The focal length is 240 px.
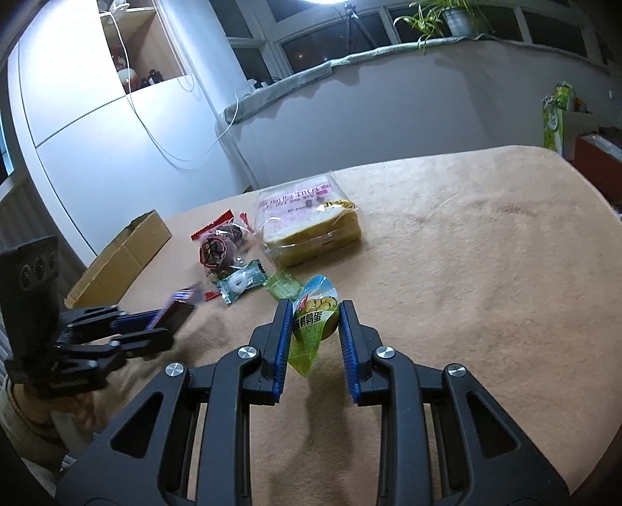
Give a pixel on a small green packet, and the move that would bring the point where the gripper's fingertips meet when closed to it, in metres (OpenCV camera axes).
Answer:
(284, 286), offset (-0.024, -0.004, 0.061)

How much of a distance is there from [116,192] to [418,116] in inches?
33.26

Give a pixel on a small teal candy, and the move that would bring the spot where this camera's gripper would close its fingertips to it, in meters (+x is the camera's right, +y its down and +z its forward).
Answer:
(240, 284), offset (-0.065, -0.002, 0.078)

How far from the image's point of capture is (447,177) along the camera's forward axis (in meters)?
0.23

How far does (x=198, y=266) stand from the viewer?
0.28 metres

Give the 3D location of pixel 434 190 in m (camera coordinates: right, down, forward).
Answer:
(0.125, -0.056, 0.218)

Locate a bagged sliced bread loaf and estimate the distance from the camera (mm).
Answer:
(311, 223), 196 mm

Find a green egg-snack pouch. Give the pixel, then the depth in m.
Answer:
(313, 319), 0.105 m

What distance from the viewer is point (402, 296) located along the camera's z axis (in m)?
0.14

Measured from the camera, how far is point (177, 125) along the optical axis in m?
0.60

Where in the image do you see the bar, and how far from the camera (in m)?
(177,307), 0.154 m

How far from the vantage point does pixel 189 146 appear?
25.70 inches

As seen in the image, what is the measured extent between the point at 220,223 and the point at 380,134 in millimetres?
596

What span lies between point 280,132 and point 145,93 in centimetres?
47.9

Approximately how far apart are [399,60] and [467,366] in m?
0.71

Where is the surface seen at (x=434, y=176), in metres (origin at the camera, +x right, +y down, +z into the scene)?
(0.139, -0.079, 0.239)

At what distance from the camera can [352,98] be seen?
600 millimetres

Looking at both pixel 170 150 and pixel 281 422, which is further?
pixel 170 150

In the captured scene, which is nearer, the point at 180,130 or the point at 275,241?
the point at 275,241

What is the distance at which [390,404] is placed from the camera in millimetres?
55

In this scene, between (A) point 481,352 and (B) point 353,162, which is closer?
(A) point 481,352

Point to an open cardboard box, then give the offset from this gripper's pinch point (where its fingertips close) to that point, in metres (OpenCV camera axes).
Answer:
(120, 259), offset (-0.326, -0.014, 0.181)

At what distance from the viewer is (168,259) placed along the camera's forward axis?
340 millimetres
